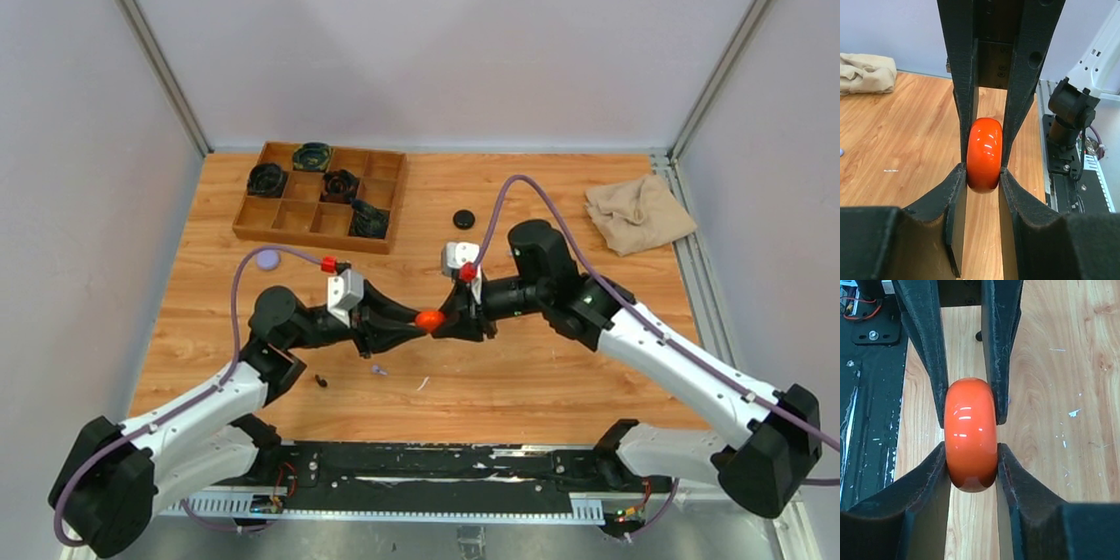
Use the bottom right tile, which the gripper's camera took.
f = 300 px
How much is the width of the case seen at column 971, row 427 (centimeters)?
2 cm
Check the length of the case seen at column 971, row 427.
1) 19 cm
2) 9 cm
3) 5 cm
3) 5 cm
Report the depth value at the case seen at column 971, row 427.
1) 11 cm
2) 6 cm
1) 11 cm
